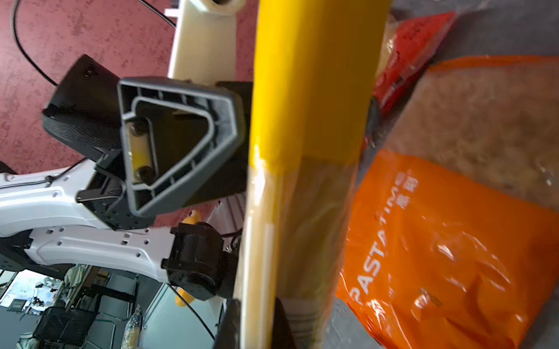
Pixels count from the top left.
viewer distance to point column 443, row 344 = 22.4 cm
depth to point column 357, row 316 = 29.3 cm
point column 75, row 93 z-depth = 18.8 cm
point column 460, row 342 observed depth = 22.0 cm
point column 425, row 112–point column 460, row 342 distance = 18.8 cm
